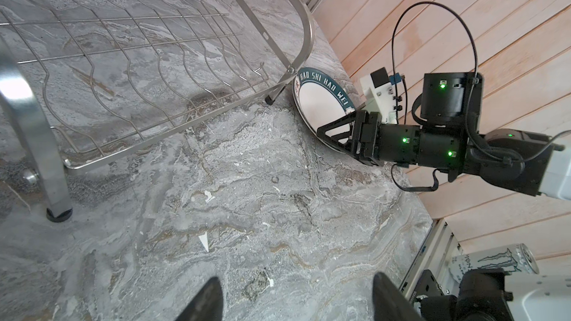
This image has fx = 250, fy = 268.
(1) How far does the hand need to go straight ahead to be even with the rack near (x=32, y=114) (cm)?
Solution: About 5.7 cm.
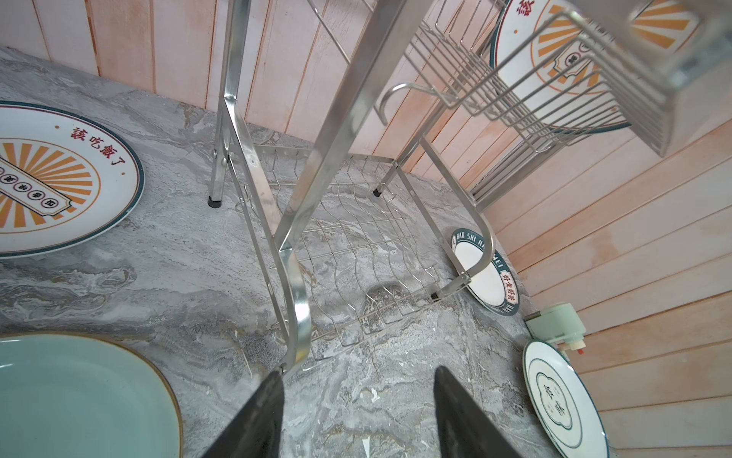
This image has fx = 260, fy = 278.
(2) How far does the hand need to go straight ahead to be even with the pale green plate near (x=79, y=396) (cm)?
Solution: About 6.8 cm.
